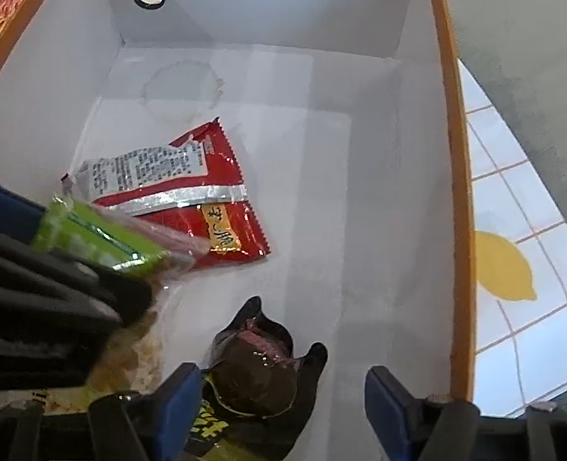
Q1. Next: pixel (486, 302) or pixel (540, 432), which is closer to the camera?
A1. pixel (540, 432)

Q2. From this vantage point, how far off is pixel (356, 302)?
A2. 9.8 inches

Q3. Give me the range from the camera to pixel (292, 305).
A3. 9.8 inches

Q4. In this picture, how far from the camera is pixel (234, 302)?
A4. 9.9 inches

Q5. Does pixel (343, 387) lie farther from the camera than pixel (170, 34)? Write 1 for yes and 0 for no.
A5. 0

